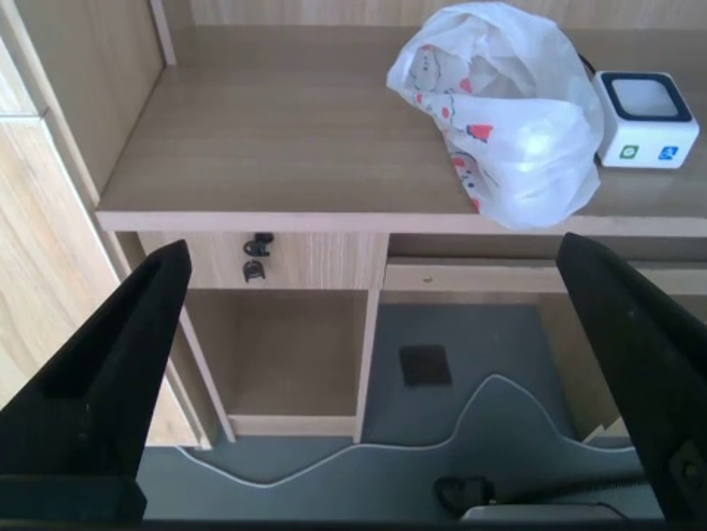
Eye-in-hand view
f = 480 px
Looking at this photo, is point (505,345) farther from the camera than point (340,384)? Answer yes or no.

Yes

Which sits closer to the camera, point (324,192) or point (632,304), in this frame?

point (632,304)

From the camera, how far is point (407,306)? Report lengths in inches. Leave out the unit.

49.0

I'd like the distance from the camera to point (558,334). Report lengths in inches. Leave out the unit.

45.8

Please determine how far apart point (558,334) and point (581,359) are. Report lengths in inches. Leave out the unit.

3.8

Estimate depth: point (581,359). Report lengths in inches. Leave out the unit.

42.3

